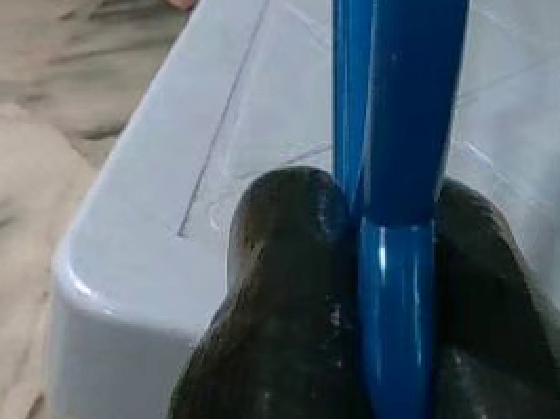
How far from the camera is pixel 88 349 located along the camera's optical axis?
0.196 m

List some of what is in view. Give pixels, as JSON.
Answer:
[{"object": "hanger", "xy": [416, 0]}]

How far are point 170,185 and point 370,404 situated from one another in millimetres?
171

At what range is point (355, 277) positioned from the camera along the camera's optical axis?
7.2cm

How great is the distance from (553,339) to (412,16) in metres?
0.030

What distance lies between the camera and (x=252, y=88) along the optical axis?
0.282m

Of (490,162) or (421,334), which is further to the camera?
(490,162)

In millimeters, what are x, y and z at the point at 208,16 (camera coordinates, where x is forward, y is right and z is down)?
(324, -30, -82)

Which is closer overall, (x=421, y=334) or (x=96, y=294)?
(x=421, y=334)

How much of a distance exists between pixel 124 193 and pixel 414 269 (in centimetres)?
16.6

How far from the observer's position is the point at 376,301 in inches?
2.56

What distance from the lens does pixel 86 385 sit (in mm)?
202

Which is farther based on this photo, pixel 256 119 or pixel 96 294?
pixel 256 119

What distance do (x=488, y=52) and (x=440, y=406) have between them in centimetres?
31.5

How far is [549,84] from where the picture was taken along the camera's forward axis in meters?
0.335

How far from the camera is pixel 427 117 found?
6.2 centimetres

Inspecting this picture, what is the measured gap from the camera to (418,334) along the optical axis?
0.064 meters

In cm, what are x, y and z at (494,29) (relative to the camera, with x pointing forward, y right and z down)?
(37.6, 10.6, -9.0)
